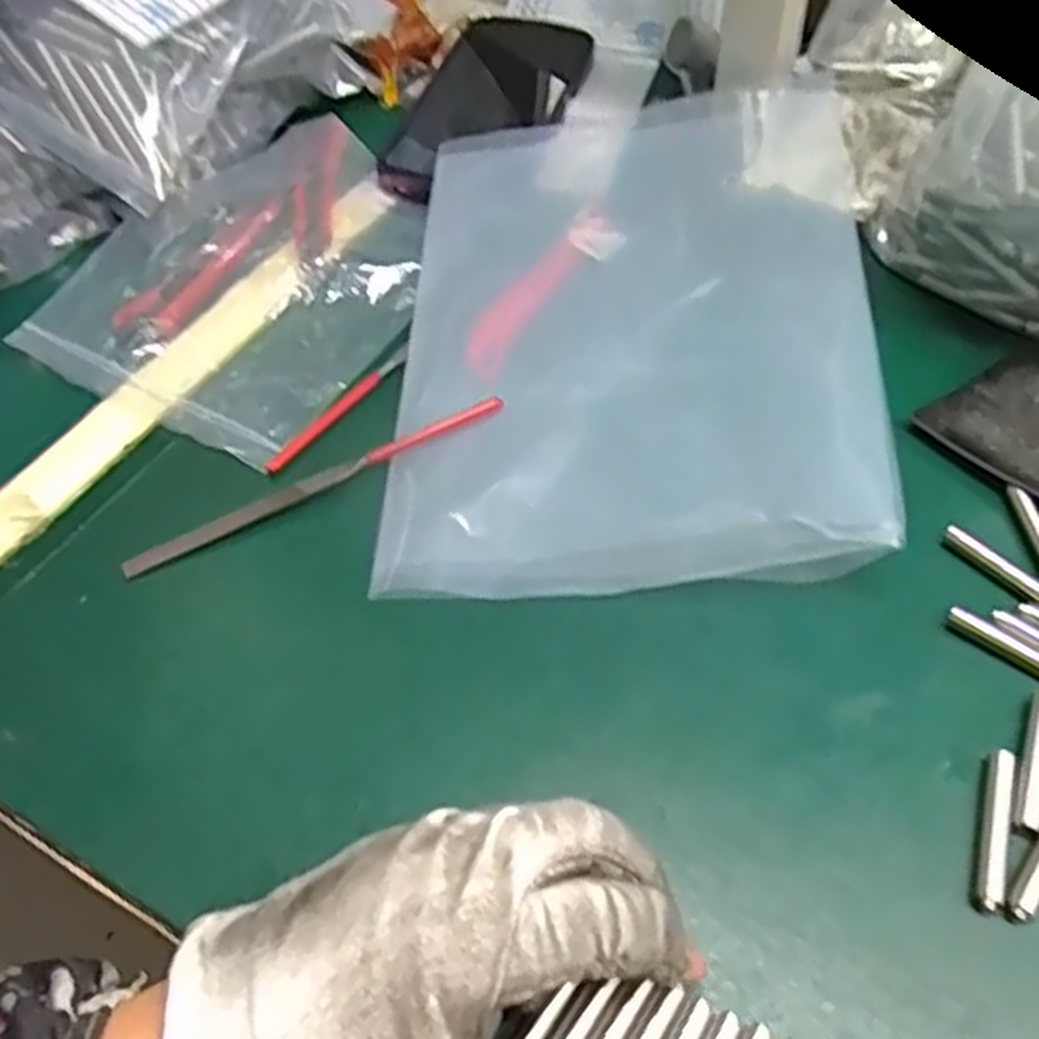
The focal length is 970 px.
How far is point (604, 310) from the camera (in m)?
0.393
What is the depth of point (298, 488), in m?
0.372
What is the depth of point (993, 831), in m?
0.279
